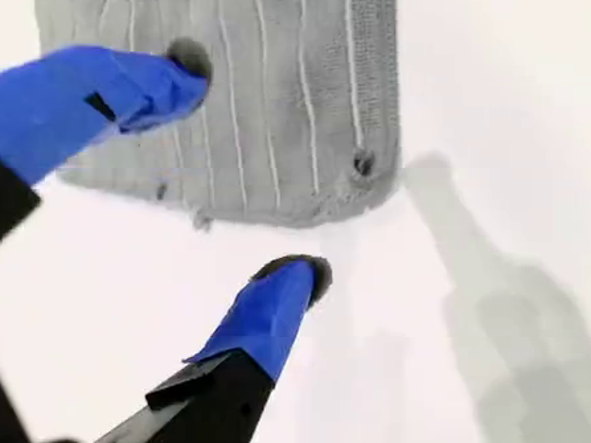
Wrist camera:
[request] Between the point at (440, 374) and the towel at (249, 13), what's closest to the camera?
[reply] point at (440, 374)
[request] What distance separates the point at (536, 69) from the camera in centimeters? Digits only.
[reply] 17.6
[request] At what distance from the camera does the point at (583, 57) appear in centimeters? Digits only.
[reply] 16.5
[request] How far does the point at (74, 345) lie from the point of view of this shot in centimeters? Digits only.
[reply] 52.8
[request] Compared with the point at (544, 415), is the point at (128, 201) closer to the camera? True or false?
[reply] False
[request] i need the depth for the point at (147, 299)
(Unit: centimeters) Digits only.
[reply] 40.2
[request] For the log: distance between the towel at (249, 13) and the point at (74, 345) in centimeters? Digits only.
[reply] 36.4
